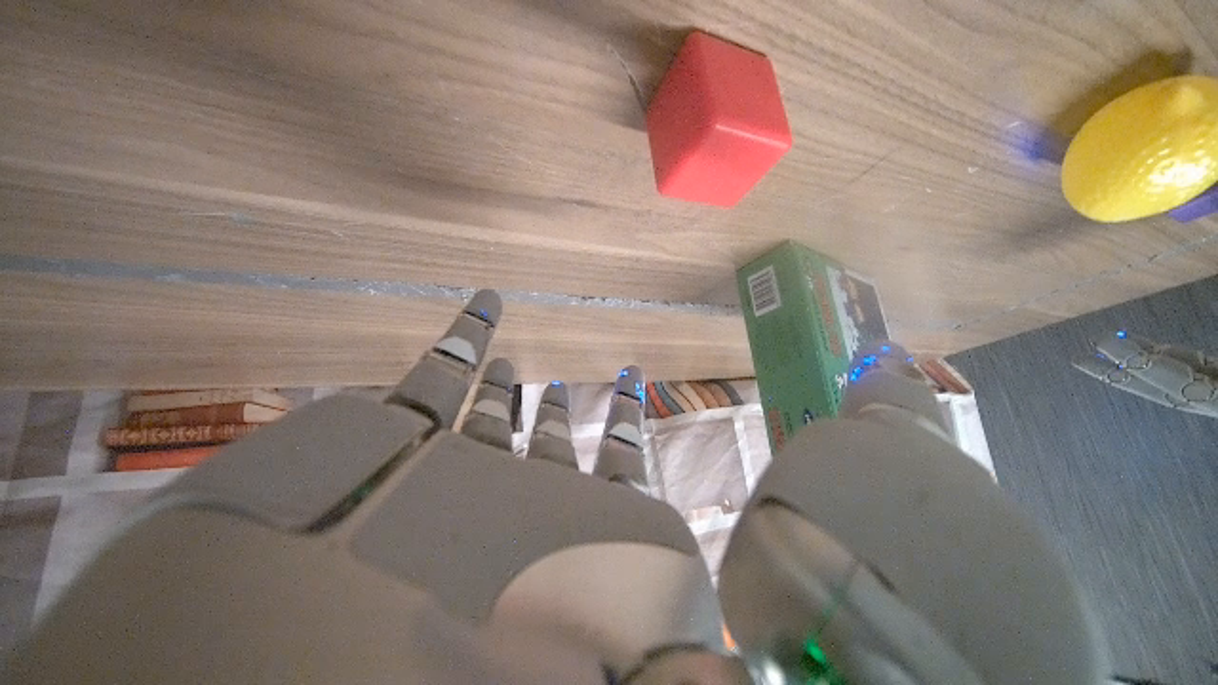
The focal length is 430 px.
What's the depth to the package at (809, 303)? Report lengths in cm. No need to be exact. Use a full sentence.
The camera is separated from the package at (809, 303) by 31 cm.

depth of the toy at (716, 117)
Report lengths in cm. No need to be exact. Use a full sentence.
The estimated depth of the toy at (716, 117) from the camera is 15 cm.

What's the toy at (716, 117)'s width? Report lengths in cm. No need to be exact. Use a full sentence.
A grasp on the toy at (716, 117) requires a jaw opening of about 6 cm.

